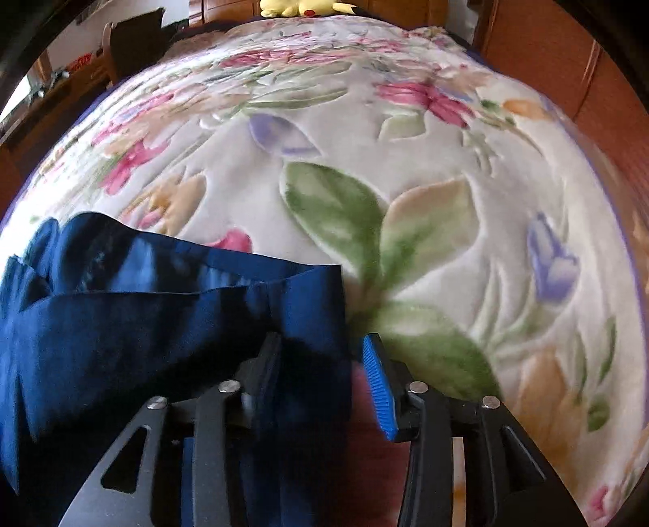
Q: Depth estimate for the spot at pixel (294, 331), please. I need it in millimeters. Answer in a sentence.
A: The estimated depth of the spot at pixel (294, 331) from the camera is 119 mm.
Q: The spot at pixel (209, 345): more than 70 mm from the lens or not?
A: yes
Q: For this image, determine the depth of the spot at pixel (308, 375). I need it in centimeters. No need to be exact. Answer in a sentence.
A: The z-distance from the camera to the spot at pixel (308, 375) is 11 cm.
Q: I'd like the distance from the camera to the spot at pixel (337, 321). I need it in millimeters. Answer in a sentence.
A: Along the camera's viewing axis, the spot at pixel (337, 321) is 121 mm out.
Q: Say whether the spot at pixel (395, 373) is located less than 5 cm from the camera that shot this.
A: no
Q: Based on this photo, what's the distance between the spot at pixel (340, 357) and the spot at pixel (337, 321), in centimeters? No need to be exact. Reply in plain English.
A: Straight-line distance, the spot at pixel (340, 357) to the spot at pixel (337, 321): 2 cm.
